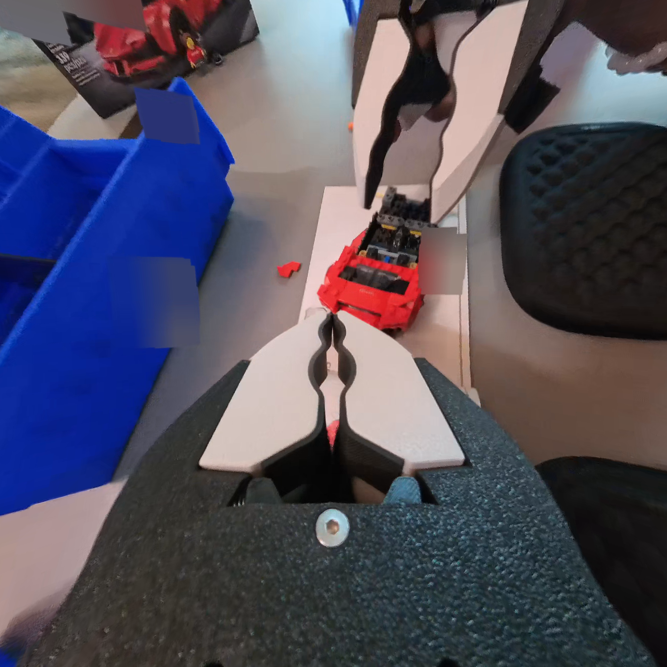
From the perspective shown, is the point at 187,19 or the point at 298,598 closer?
the point at 298,598

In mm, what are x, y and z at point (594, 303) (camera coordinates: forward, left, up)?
(175, -163, 19)

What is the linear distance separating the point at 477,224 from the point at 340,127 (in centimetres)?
19.3

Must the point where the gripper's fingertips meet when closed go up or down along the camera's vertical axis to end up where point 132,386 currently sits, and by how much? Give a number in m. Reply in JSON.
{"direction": "down", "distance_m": 0.047}

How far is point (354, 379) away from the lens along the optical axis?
8.8 centimetres

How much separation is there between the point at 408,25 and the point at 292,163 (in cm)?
16.9

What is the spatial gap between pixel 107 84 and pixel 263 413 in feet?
1.794

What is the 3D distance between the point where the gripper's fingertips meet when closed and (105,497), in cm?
21.0

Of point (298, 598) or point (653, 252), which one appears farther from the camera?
point (653, 252)

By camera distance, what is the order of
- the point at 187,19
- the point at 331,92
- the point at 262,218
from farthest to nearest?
the point at 187,19 → the point at 331,92 → the point at 262,218

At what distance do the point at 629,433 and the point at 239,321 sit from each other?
267 mm

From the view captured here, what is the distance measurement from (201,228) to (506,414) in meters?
0.271

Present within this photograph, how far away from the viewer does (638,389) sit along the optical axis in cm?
16.7

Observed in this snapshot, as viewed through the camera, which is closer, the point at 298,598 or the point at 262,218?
the point at 298,598

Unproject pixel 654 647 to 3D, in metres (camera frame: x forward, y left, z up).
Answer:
(0.115, -0.132, -0.129)

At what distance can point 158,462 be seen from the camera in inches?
2.56

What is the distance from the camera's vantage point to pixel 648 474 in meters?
0.142

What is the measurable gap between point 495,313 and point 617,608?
0.155m

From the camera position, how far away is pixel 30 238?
0.278 m

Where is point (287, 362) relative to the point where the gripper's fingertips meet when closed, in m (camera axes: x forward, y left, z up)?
(-0.050, 0.015, -0.019)

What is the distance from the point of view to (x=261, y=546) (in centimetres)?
4.8

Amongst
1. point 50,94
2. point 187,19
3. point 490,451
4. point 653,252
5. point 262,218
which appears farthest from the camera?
point 50,94

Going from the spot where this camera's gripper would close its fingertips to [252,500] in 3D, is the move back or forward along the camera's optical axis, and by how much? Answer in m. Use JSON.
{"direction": "back", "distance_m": 0.087}

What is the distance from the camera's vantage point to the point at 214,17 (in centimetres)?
37.6

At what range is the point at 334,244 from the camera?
24.7 centimetres

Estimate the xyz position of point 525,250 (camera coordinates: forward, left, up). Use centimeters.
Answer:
(19.7, -13.5, 5.8)

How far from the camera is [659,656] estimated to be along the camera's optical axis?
11.4cm
